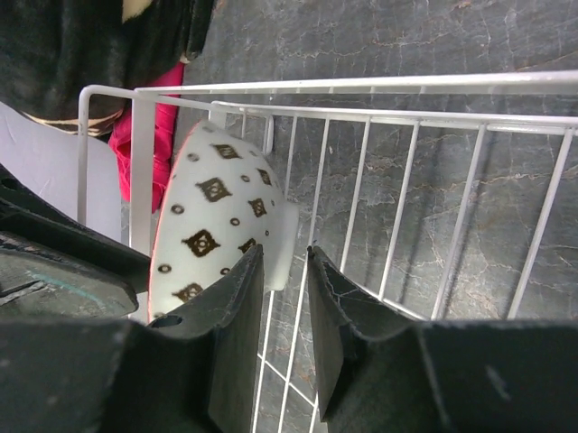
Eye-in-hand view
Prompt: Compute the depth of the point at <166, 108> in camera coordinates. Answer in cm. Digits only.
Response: 41.0

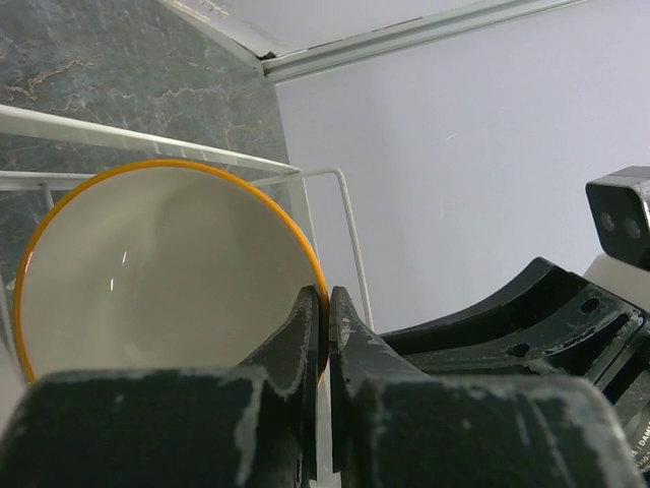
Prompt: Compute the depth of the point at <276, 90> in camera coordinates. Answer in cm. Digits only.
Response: 66.0

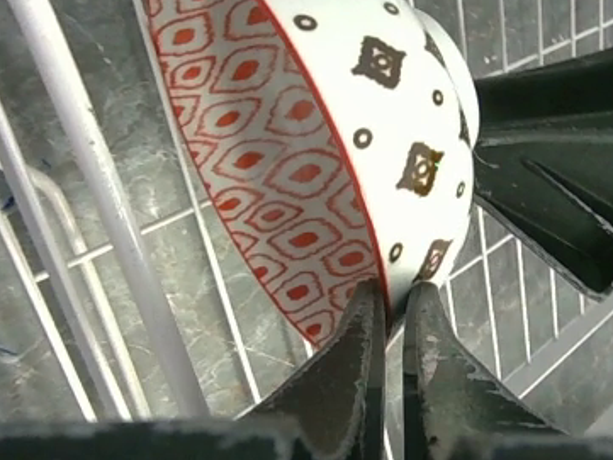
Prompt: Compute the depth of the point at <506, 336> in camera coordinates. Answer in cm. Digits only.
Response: 42.9

